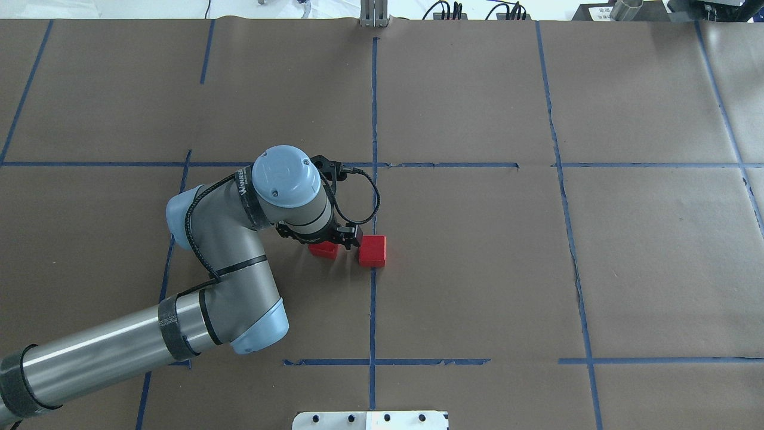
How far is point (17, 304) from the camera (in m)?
0.788
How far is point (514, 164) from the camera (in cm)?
89.9
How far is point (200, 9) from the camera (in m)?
1.186
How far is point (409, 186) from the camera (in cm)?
88.6
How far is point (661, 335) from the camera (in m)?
0.780
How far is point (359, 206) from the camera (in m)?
0.865
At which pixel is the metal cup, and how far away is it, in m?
(623, 10), 1.075 m
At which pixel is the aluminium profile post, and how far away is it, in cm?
(373, 14), 99.2 cm
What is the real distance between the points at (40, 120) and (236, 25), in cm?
48.5
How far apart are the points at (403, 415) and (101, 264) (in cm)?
64.4
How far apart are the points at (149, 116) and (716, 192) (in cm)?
124.5
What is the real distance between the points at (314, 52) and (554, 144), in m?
0.599
